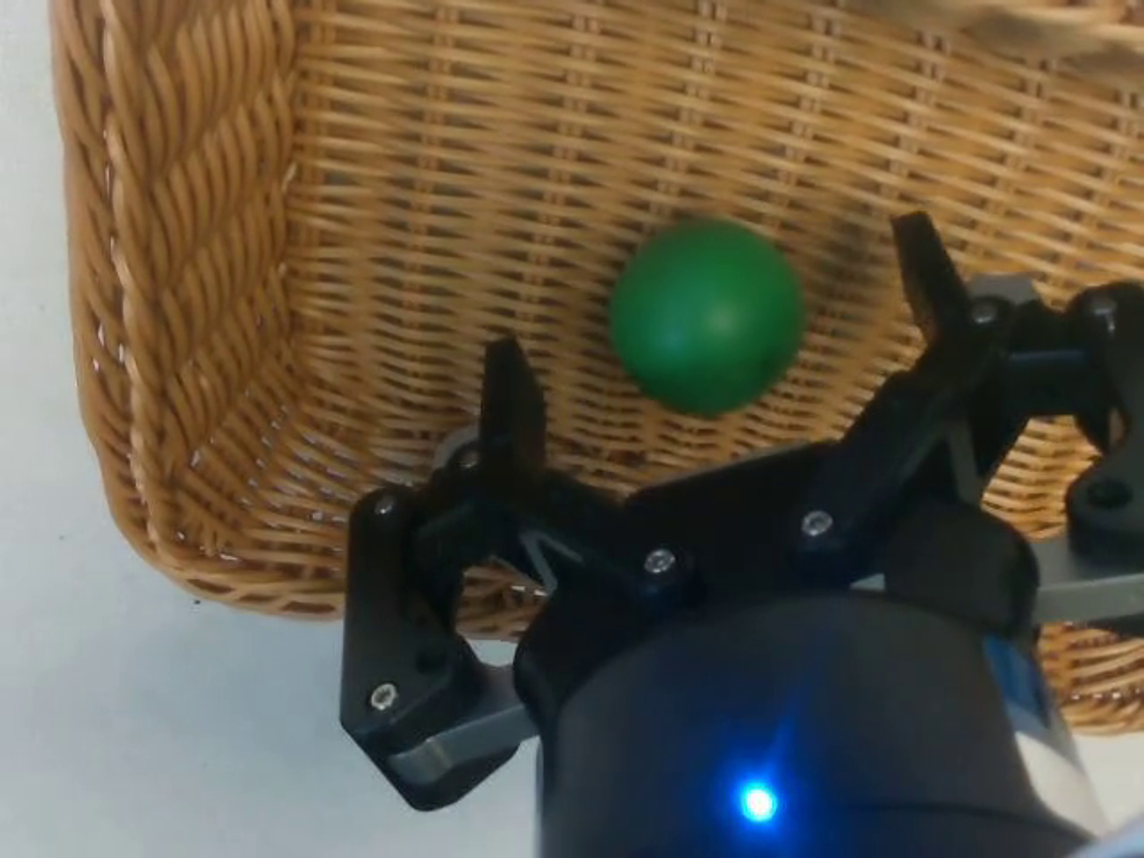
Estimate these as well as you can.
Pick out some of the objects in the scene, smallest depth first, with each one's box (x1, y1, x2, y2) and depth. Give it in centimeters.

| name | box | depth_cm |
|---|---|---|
| green ball | [611, 222, 806, 416] | 23.0 |
| brown wicker basket | [54, 0, 1144, 617] | 25.3 |

